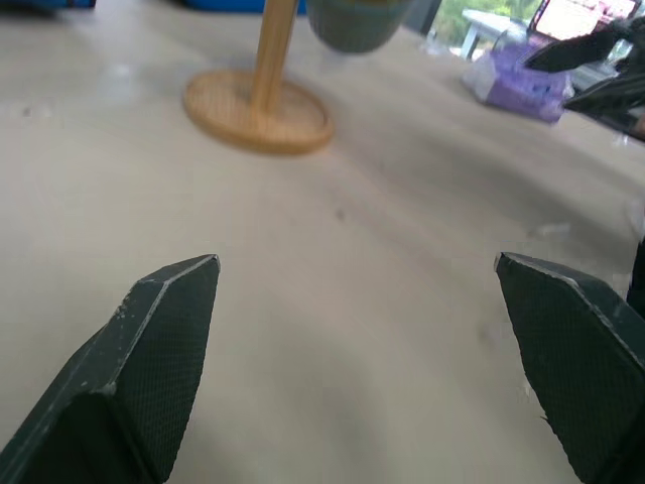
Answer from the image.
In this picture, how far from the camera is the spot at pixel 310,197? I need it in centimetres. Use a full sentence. From the viewpoint of this photo, the spot at pixel 310,197 is 25.0 centimetres away.
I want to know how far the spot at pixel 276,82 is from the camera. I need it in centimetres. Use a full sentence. The spot at pixel 276,82 is at a depth of 29.0 centimetres.
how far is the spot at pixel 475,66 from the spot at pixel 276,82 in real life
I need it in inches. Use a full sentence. The estimated distance from the spot at pixel 475,66 to the spot at pixel 276,82 is 15.2 inches.
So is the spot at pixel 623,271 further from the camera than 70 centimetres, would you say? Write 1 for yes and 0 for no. 0
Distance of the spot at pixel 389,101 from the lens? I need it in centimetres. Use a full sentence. The spot at pixel 389,101 appears at a camera distance of 42.3 centimetres.
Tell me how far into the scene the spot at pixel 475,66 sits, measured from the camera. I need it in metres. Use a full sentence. The range from the camera to the spot at pixel 475,66 is 0.554 metres.
